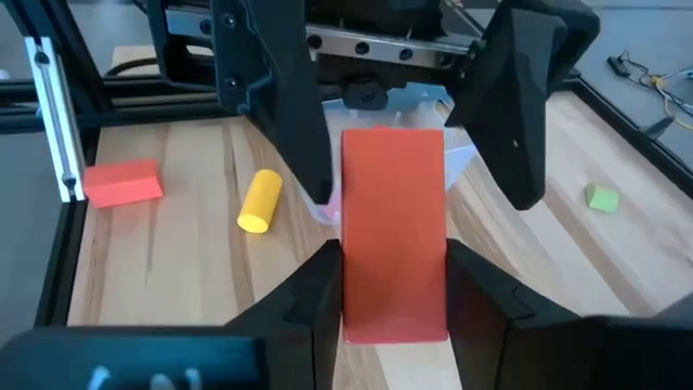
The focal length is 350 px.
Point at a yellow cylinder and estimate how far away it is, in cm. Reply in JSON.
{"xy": [260, 200], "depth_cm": 34.2}
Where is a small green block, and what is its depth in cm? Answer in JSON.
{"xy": [602, 197], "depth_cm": 43.6}
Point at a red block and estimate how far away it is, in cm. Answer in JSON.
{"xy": [394, 232], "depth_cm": 9.9}
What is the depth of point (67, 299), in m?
0.281
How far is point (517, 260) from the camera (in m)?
0.369
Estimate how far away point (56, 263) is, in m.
0.297
